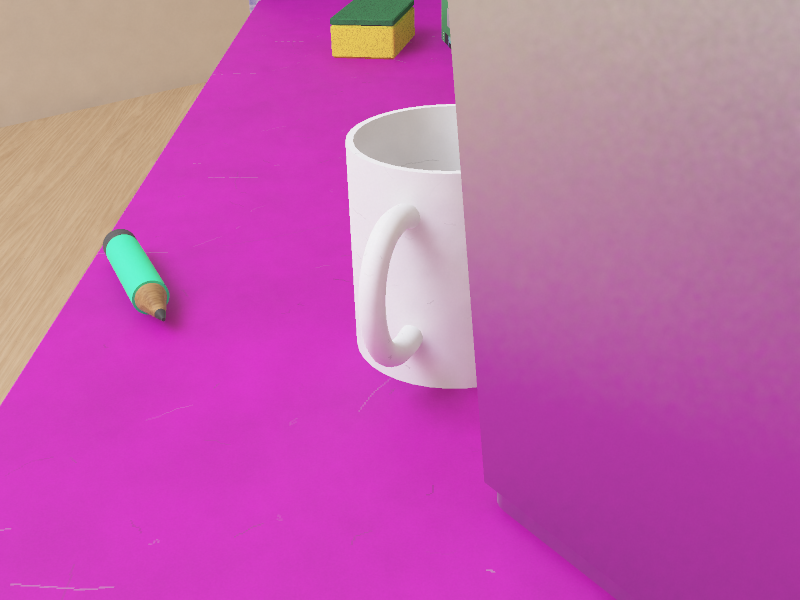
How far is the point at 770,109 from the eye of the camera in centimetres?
18.8

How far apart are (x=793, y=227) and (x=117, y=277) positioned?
382 millimetres

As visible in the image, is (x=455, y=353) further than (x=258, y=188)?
No

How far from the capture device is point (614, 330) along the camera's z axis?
250 millimetres

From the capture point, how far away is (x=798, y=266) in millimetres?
196

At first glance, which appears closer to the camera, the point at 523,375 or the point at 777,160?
the point at 777,160

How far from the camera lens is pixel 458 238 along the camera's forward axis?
1.227 feet

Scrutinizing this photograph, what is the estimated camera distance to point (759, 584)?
0.793ft

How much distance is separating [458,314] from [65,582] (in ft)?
0.559

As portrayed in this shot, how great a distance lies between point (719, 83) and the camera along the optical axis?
0.195 m

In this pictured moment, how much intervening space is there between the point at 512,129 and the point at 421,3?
872mm

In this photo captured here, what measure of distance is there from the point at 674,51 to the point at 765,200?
35 millimetres

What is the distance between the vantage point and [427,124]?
438 mm

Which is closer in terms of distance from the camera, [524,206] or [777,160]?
[777,160]

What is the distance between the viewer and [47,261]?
2572 millimetres

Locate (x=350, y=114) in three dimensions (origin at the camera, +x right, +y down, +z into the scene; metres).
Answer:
(-0.037, -0.137, 0.736)

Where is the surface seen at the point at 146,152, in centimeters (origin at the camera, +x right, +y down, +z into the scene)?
(-84.0, -48.9, 330.2)
